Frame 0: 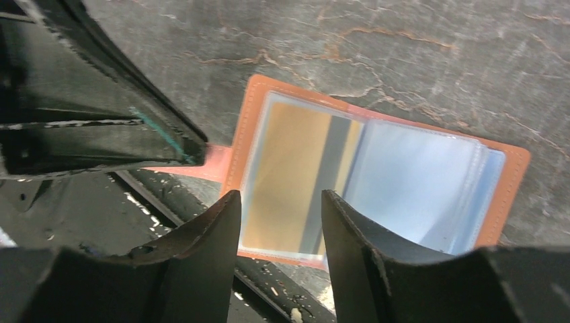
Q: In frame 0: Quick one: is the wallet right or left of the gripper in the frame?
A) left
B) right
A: B
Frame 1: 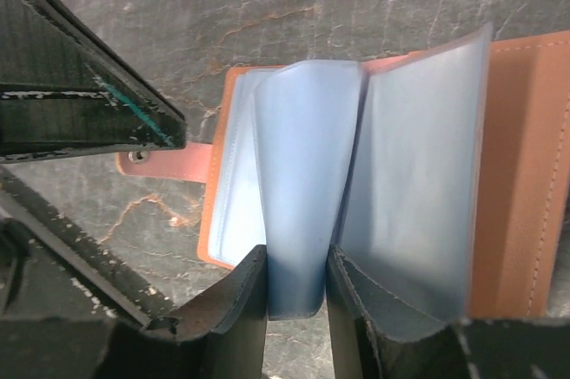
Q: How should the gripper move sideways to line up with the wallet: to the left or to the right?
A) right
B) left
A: A
